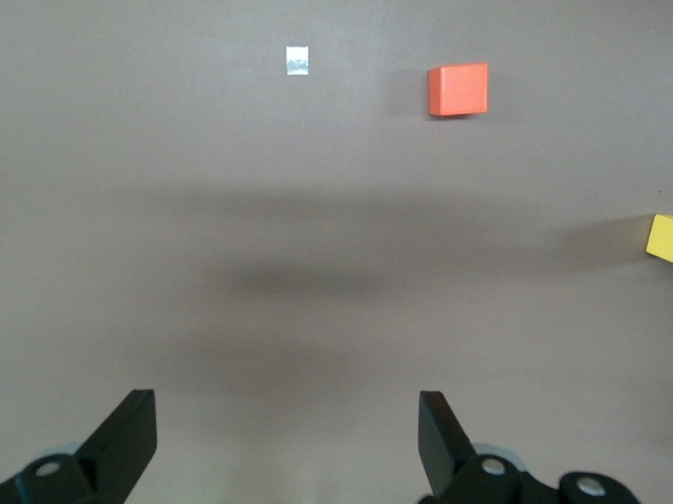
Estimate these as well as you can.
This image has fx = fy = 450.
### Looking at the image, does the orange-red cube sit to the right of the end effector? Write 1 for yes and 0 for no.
1

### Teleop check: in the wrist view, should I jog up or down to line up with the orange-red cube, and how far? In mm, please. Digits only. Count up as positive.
+187

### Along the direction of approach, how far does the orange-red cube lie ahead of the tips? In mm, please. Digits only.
317

